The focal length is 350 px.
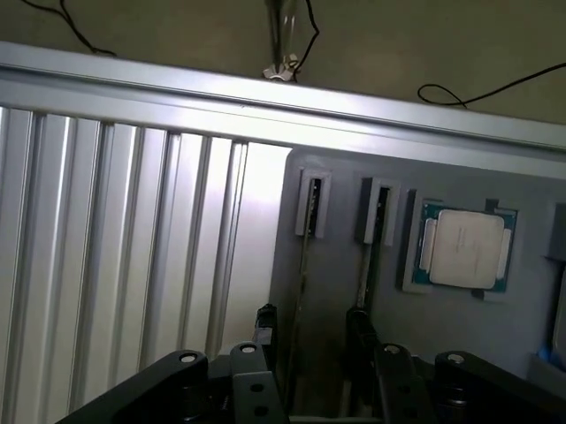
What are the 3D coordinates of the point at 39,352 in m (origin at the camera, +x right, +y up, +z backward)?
(-0.146, -0.082, -0.207)

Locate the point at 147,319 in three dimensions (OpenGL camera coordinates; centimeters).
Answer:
(-8.2, -6.3, -21.0)

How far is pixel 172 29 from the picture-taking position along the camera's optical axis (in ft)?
3.291

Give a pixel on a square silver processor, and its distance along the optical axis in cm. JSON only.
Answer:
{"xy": [464, 246], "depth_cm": 19.0}

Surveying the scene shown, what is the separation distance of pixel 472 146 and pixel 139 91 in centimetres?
20.2

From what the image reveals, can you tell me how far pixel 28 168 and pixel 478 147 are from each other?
269 millimetres

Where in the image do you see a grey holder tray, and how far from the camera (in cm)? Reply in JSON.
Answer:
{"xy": [521, 352], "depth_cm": 20.6}

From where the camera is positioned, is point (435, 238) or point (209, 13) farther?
point (209, 13)

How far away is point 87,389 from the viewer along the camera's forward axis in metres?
0.209

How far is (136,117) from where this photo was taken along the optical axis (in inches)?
7.95

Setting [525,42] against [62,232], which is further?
[525,42]

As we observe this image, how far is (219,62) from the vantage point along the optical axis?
3.324ft

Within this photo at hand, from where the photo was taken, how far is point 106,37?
0.997 m

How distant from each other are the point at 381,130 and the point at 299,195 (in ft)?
0.210

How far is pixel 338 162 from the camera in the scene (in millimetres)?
202

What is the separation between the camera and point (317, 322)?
204 millimetres

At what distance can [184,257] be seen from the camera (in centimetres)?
20.8

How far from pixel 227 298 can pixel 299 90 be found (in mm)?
130
